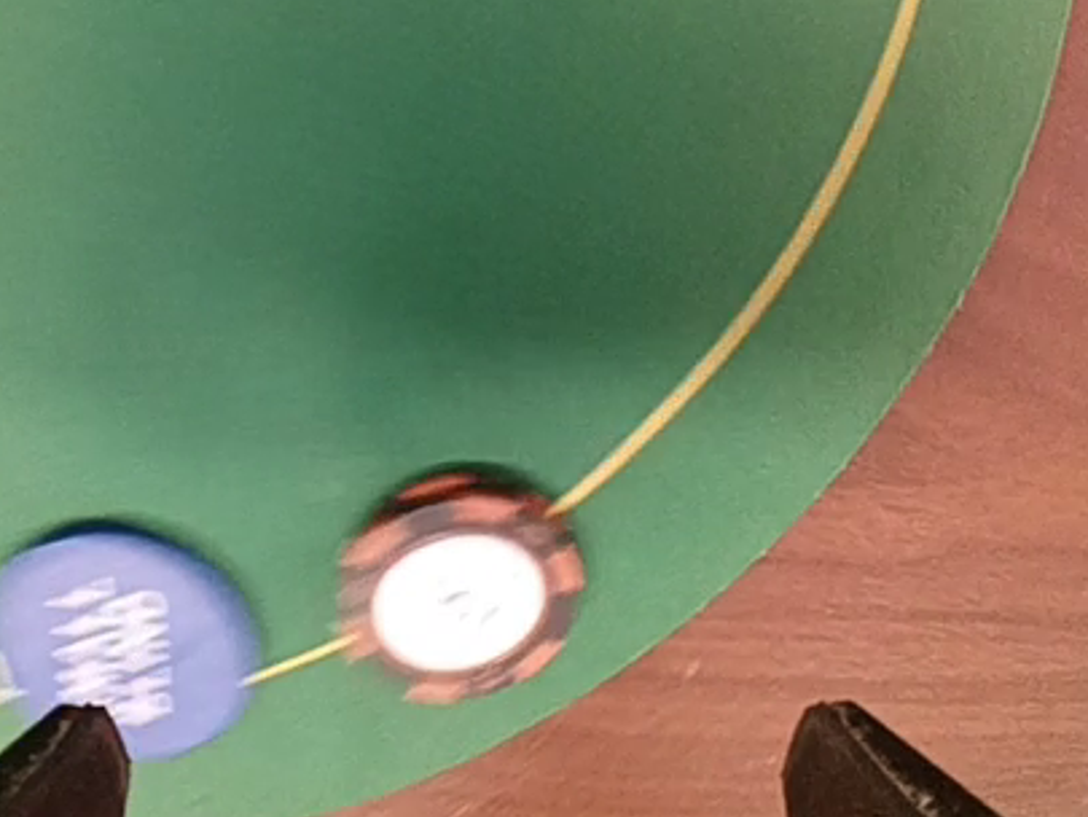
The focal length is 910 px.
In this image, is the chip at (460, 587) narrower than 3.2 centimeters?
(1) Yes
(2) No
2
